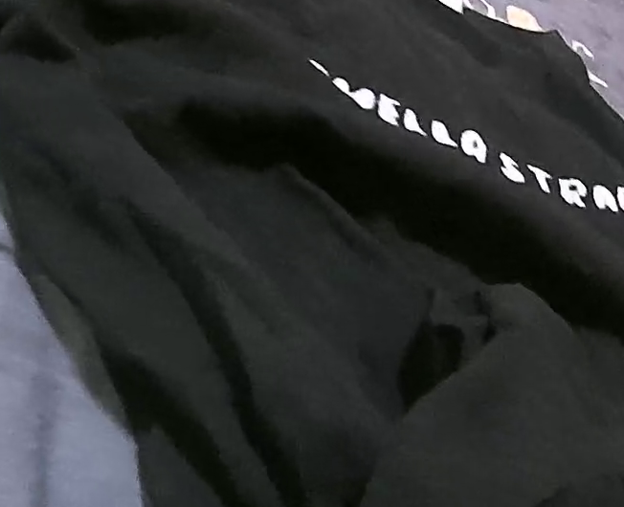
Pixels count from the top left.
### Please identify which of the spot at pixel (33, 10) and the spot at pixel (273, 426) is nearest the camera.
spot at pixel (273, 426)

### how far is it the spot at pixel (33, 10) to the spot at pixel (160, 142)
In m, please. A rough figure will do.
0.07

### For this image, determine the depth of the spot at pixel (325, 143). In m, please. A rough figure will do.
0.24

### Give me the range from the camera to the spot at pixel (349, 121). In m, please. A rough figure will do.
0.24

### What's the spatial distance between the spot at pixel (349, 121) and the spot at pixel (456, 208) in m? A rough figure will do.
0.05

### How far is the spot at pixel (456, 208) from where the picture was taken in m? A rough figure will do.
0.25

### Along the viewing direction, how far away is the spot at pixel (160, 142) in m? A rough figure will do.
0.22

